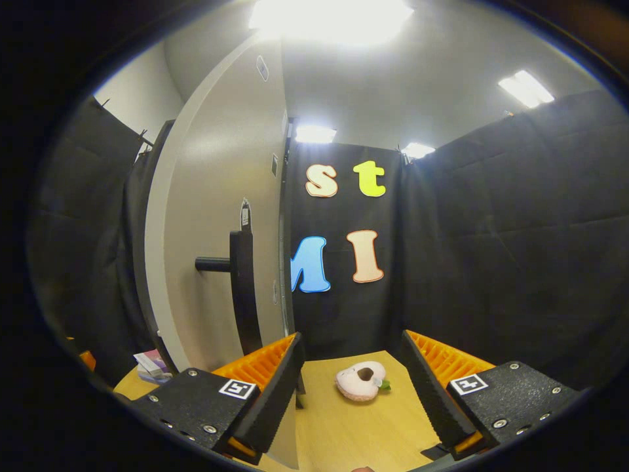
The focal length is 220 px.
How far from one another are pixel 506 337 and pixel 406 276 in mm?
608

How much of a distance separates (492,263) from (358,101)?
7.081 ft

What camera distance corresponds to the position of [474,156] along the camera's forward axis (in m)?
0.68

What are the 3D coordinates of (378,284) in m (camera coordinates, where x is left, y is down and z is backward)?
(-0.304, 0.266, -0.951)

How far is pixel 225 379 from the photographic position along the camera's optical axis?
0.07 m

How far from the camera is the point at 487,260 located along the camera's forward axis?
1.920ft

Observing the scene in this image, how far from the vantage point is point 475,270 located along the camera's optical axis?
63.1cm

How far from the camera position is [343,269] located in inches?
37.72

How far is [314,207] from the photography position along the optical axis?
3.422ft

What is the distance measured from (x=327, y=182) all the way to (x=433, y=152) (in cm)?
63.0

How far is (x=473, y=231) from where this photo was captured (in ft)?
2.19

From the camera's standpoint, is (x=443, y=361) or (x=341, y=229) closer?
(x=443, y=361)

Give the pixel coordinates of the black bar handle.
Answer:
(242, 288)

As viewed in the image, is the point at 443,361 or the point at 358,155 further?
the point at 358,155

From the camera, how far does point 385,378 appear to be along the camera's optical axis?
572 mm

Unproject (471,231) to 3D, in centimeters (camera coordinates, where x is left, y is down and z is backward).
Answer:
(-63.6, -2.5, -67.9)

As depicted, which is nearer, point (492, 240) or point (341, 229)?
point (492, 240)

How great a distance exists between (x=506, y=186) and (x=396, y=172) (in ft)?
2.31
